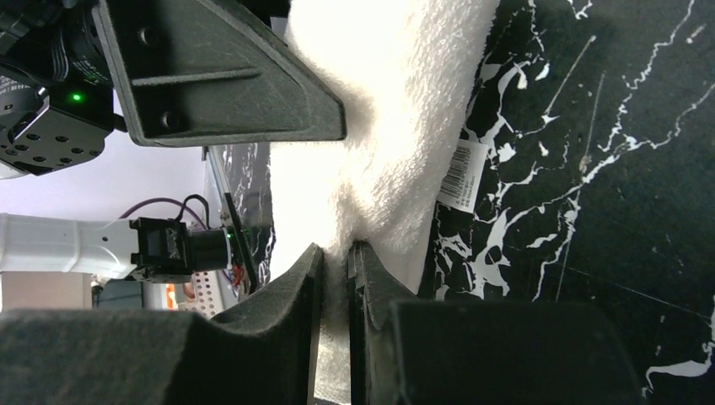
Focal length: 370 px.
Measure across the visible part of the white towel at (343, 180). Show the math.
Actual span ≈ 6.8 cm
Endpoints: (270, 160), (433, 205)
Apparent span = sqrt((433 - 270)^2 + (205 - 160)^2) = 169 px
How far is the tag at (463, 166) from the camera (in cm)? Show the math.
Actual span ≈ 3.0 cm
Endpoints: (454, 208), (470, 141)
Apparent span = sqrt((470 - 454)^2 + (208 - 141)^2) = 69 px
Distance from the camera = focal length * actual span / apparent span = 370 * 3.0 / 69 = 16.1 cm
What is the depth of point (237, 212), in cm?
55.4
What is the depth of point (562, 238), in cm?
12.3
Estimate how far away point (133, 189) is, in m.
0.757
